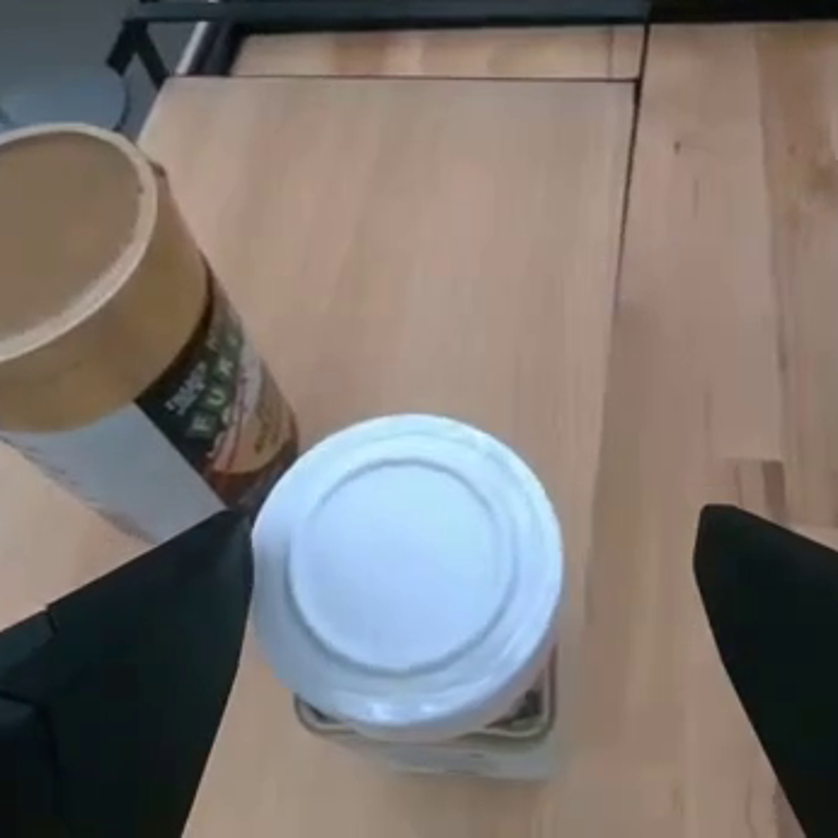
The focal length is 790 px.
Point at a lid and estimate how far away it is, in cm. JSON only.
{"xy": [405, 531], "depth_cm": 10.9}
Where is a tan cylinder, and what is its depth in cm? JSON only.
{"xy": [47, 303], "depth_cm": 14.6}
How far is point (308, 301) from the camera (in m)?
0.266
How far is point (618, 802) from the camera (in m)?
0.310
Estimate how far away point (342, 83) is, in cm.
31.8
